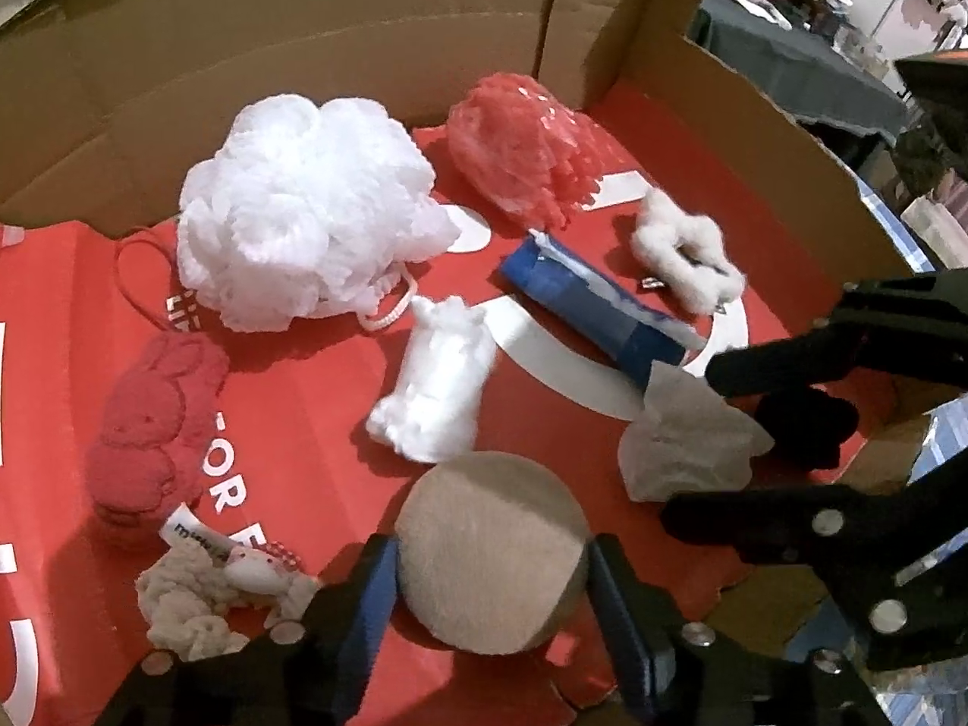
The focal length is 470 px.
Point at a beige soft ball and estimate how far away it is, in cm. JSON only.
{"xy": [491, 532], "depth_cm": 11.4}
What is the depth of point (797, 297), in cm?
19.2
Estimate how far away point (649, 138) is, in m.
0.223
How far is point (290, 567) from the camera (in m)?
0.117
